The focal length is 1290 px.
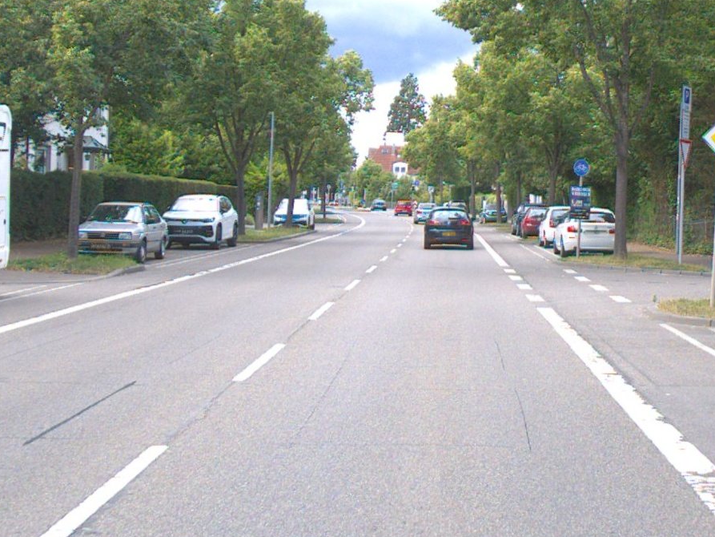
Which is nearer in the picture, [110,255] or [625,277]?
[625,277]

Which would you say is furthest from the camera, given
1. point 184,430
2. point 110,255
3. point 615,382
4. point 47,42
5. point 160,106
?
point 160,106

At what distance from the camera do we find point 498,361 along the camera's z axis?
12.9 metres

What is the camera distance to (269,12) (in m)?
48.9

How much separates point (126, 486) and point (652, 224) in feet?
137

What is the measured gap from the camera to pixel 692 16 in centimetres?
3266

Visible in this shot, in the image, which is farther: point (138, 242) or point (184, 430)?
point (138, 242)

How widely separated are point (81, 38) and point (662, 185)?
79.9 feet

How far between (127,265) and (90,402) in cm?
1786

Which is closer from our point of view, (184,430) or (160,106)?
(184,430)

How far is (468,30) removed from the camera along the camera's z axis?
115 ft

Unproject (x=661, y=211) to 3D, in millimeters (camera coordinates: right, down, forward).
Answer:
(10822, -1903, 45315)

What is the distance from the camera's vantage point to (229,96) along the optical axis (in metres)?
47.7

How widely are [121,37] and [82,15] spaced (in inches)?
104

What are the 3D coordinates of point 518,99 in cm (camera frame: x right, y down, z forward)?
(651, -653, 5200)

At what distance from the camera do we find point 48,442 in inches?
339

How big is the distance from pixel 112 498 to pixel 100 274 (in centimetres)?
1963

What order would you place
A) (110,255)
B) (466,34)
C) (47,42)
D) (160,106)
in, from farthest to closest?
1. (160,106)
2. (466,34)
3. (110,255)
4. (47,42)

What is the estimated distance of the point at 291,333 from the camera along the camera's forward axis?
15519mm

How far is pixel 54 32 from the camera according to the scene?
2614 centimetres

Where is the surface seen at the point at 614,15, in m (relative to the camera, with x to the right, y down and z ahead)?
(6.15, -5.75, 30.33)

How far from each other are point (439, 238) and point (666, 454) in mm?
35844

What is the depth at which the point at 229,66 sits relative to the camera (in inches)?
1872
